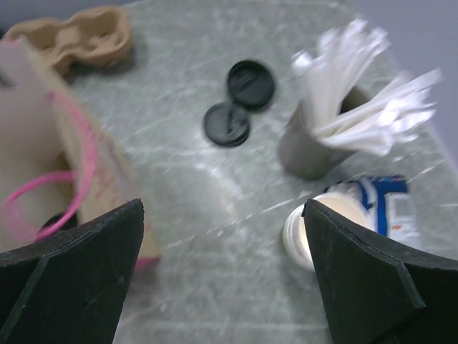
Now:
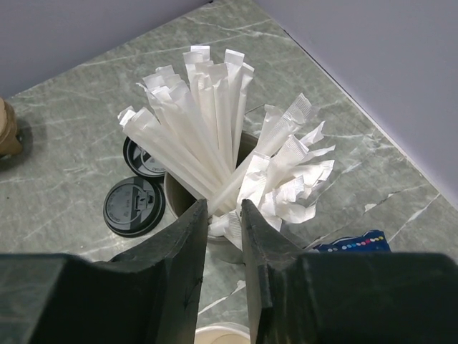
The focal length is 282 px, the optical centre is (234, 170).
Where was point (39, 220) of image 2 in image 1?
[146, 121]
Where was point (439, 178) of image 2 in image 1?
[448, 149]
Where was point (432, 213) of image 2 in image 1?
[438, 171]
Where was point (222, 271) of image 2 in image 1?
[290, 182]
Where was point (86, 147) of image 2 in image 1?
[185, 70]
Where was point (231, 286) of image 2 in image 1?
[296, 193]
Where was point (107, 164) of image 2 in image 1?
[203, 87]
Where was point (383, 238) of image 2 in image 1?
[405, 179]
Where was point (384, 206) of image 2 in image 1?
[407, 160]
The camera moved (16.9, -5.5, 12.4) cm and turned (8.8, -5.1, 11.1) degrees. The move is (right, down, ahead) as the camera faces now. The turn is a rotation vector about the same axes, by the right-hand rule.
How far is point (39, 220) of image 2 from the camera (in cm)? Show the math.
Match in image 1: (146, 121)
Lens distortion: small
Corrected for the turn = (146, 121) rotated by (-8.8, 5.1, -11.1) degrees = (170, 180)
Disparity in x = 170 - 39 = 131 px
Pixels from centre = 170 - 234 = -64 px
Depth = (focal length × move right - pixels from centre × move ahead) / disparity = (282 × 16.9 - (-64) × 12.4) / 131 = (4765.8 - (-793.6)) / 131 = 5559.4 / 131 = 42.4 cm
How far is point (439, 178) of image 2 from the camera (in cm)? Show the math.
Match in image 1: (448, 149)
Lens distortion: small
Corrected for the turn = (448, 149) rotated by (-8.8, 5.1, -11.1) degrees = (483, 146)
Disparity in x = 483 - 439 = 44 px
Pixels from centre = 483 - 234 = 249 px
Depth = (focal length × move right - pixels from centre × move ahead) / disparity = (282 × 16.9 - 249 × 12.4) / 44 = (4765.8 - 3087.6) / 44 = 1678.2 / 44 = 38.1 cm
